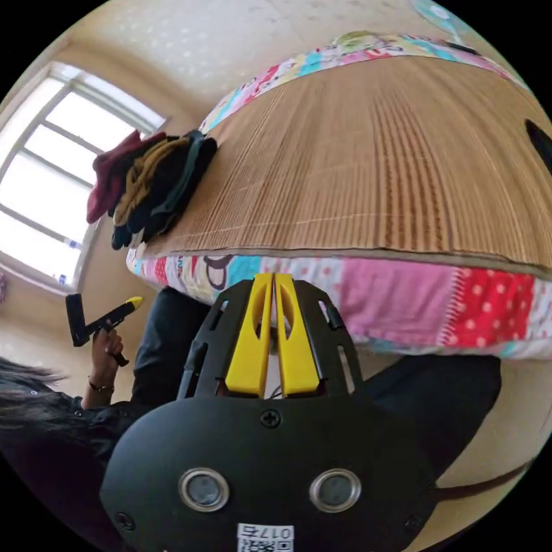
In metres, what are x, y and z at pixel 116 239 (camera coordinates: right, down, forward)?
(-0.674, -0.160, 0.576)

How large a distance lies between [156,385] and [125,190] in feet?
1.817

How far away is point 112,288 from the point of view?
1.243 m

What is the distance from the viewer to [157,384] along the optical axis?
12.32 inches

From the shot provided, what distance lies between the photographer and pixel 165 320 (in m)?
0.403

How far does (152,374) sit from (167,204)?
1.582 feet

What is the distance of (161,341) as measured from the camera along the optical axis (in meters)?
0.373

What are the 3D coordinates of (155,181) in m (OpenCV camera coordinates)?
(-0.373, -0.297, 0.444)

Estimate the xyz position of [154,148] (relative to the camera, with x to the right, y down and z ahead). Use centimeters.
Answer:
(-40.1, -42.8, 43.4)

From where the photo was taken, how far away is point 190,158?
513 mm

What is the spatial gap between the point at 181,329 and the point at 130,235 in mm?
521

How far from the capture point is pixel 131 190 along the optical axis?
0.408 metres

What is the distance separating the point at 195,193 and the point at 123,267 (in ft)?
4.523

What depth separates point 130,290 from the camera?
1370 mm

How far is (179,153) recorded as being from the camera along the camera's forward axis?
49.2cm

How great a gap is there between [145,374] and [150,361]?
0.034 m

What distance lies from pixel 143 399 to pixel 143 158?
0.674 metres

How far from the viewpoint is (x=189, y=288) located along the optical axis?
1.247ft
